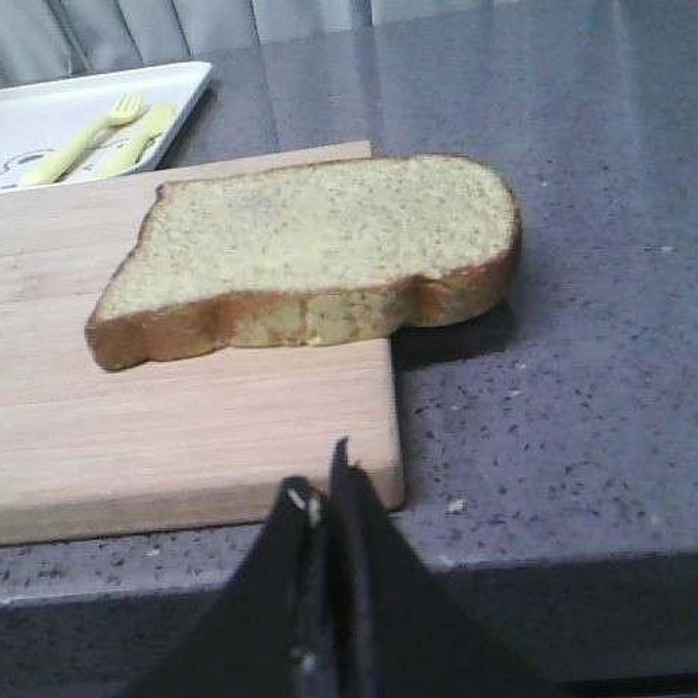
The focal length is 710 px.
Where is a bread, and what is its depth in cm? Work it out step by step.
Position in the image: (348, 250)
Opposite edges: (113, 278), (522, 230)
Size in the image = sqrt((522 - 113)^2 + (278 - 230)^2) = 412 px
Real size ≈ 14.0 cm
Distance from the camera = focal length * real size / size in the image = 710 * 14.0 / 412 = 24.1 cm
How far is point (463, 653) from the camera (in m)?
0.07
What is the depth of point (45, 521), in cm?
19.3
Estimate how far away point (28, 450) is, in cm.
20.7
